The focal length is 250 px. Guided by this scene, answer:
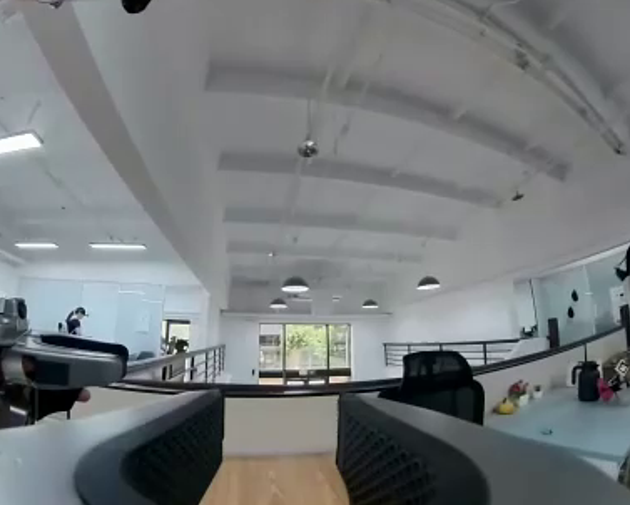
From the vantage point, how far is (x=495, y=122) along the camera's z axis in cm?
289.5

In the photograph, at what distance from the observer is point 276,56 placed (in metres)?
2.073

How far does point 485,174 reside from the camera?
13.421 ft

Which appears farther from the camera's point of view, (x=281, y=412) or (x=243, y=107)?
(x=243, y=107)

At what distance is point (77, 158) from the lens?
2634 millimetres

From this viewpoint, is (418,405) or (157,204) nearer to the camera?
(418,405)

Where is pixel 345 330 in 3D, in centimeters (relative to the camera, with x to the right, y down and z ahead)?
(86.8, 214.8, 683.4)

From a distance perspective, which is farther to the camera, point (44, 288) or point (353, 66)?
point (44, 288)

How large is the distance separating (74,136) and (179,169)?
6.889ft

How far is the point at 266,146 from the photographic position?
11.208 ft

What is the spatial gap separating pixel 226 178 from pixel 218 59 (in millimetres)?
2020

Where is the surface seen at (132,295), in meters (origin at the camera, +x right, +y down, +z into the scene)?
(-3.938, 0.885, 4.560)

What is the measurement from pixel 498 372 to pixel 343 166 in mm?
3481

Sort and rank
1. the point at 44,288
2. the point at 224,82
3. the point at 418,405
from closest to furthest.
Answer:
the point at 418,405 → the point at 224,82 → the point at 44,288

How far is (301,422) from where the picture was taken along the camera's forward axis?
89.9 centimetres

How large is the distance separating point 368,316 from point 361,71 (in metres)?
6.147

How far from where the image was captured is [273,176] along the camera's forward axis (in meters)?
3.938

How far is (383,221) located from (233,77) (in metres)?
4.328

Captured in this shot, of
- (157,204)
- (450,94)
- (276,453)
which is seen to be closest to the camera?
(276,453)

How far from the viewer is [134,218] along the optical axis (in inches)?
181.47

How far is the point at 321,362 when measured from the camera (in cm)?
636.1

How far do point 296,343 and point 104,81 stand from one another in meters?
6.470

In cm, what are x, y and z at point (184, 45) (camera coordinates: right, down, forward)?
(-94.8, -164.7, 151.6)
